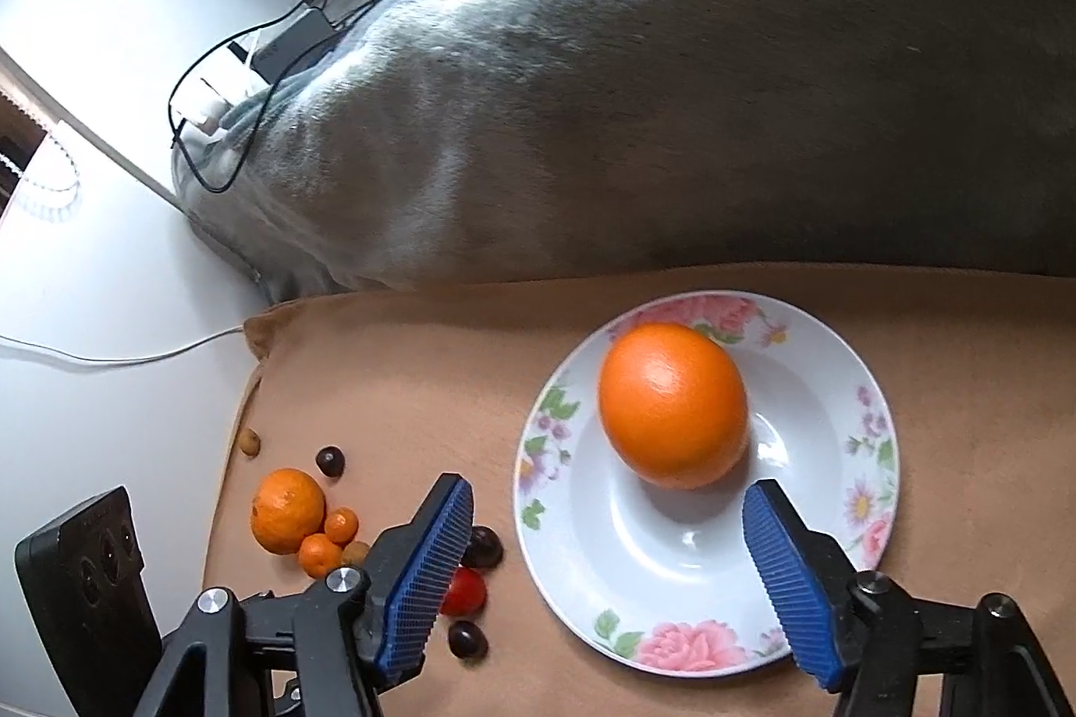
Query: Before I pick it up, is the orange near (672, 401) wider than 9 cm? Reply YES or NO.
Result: NO.
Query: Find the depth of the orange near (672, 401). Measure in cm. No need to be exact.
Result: Roughly 18 cm.
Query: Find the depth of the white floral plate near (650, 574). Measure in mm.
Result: Roughly 210 mm.
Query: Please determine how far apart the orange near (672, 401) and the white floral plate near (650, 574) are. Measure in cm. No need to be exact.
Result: Roughly 9 cm.
